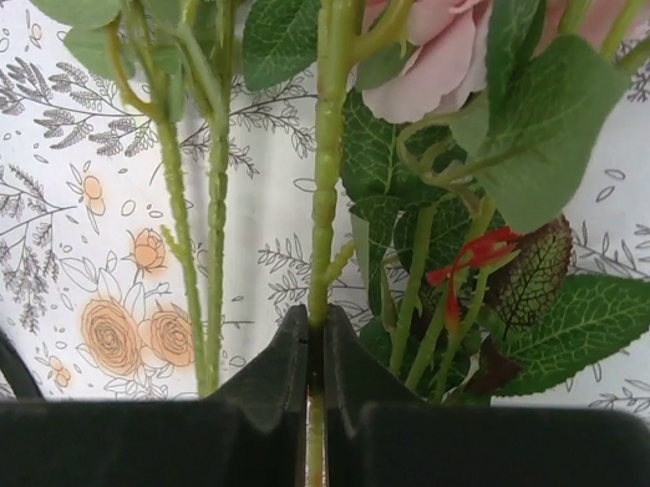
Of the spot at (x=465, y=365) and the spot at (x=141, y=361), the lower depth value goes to the spot at (x=465, y=365).
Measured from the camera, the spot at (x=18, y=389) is 0.274 m away.
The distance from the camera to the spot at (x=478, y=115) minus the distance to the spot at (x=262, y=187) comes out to -0.076 m.
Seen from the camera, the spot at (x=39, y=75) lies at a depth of 0.208 m.
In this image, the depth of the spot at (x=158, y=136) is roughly 0.188 m.
